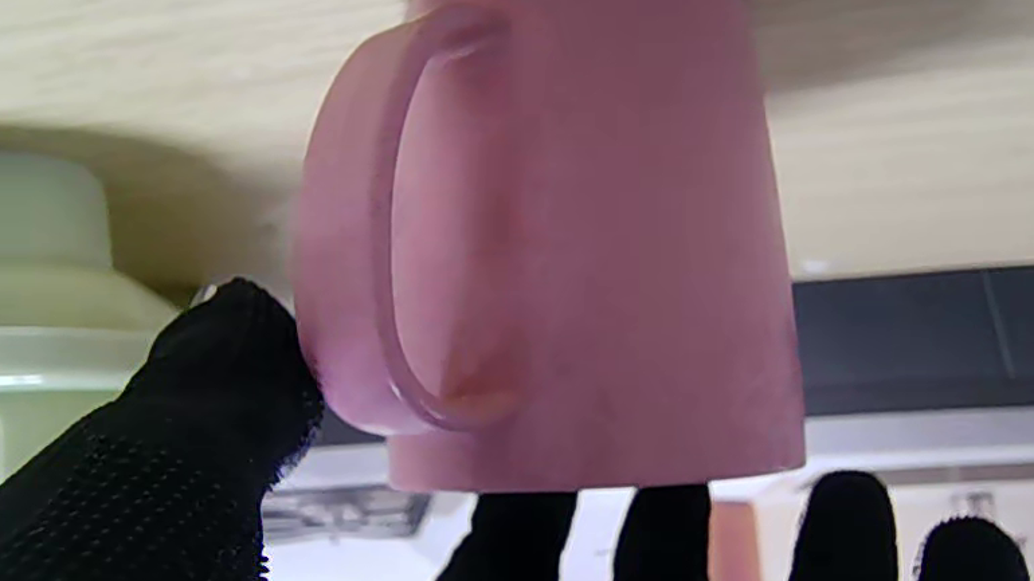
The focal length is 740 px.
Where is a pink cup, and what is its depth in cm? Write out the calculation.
Pixel: (545, 287)
Edge pixels: (298, 241), (775, 190)
Size in the image = √((775 − 298)² + (241 − 190)²) = 480 px
True size ≈ 7.2 cm
Depth = focal length × true size / size in the image = 740 × 7.2 / 480 = 11.1 cm
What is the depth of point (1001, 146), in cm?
23.3
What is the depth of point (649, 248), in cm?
10.3
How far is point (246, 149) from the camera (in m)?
0.203
